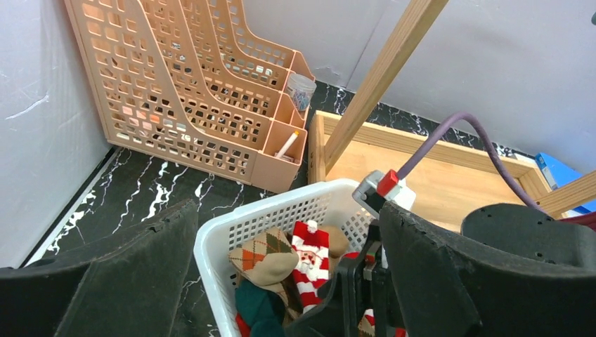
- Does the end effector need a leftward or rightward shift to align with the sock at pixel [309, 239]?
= right
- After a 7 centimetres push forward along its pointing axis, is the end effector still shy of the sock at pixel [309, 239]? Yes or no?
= yes
